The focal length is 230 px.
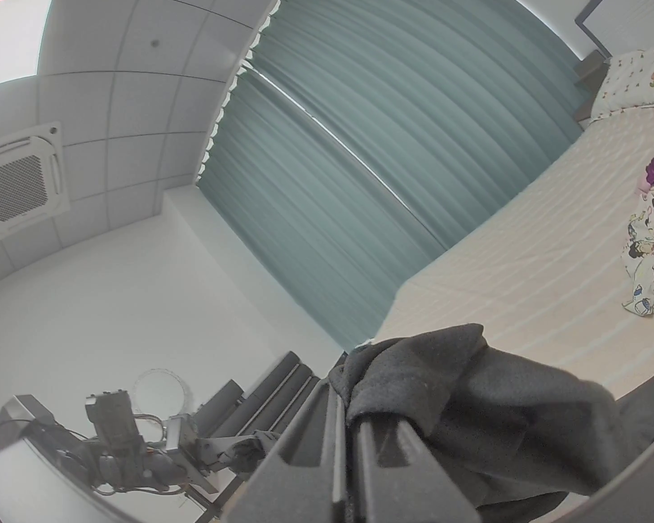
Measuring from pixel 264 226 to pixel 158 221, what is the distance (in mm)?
1504

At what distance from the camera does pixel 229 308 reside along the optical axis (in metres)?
2.51

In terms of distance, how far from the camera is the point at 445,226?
62.58 inches

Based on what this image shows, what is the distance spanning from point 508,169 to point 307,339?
2.39m

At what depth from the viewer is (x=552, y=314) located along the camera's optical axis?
347 mm

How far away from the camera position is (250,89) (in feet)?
6.21

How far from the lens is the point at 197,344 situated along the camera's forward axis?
2093 mm

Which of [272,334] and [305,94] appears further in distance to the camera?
[272,334]

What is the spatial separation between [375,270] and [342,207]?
62.9 centimetres

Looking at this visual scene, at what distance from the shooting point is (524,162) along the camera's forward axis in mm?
1148

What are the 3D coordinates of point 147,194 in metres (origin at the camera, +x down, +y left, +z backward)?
(-0.769, 2.111, -2.273)

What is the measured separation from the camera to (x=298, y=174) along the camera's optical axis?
2023 mm

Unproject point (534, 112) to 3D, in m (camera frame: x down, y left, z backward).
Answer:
(-0.959, -1.321, -0.987)

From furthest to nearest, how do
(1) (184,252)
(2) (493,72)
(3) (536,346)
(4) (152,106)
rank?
(1) (184,252) → (4) (152,106) → (2) (493,72) → (3) (536,346)

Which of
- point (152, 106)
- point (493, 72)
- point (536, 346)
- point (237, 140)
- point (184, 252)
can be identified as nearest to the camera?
point (536, 346)

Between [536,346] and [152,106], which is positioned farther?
[152,106]

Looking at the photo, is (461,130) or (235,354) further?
(235,354)

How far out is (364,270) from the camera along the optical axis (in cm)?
210.0

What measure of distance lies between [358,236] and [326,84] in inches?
51.13

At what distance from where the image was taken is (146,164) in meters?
1.97

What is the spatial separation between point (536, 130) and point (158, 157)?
3.32 meters

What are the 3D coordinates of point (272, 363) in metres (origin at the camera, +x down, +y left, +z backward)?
(1.072, 0.580, -2.309)

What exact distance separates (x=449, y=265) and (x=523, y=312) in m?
0.70
